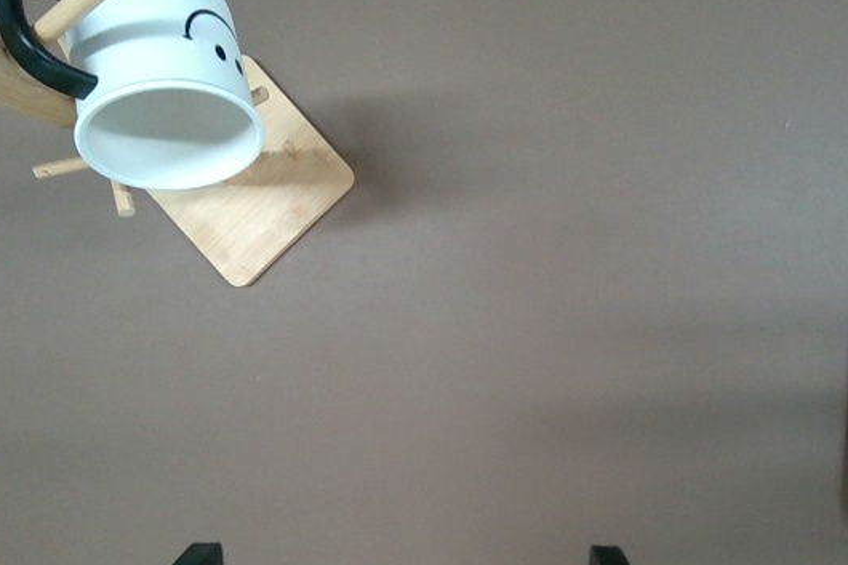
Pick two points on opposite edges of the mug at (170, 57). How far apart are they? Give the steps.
Real span ≈ 9.2 cm
Endpoints: (57, 91), (235, 38)
Apparent span = √((235 − 57)² + (91 − 38)²) = 186 px
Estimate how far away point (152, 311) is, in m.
0.615
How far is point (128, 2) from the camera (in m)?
0.292
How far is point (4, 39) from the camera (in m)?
0.280
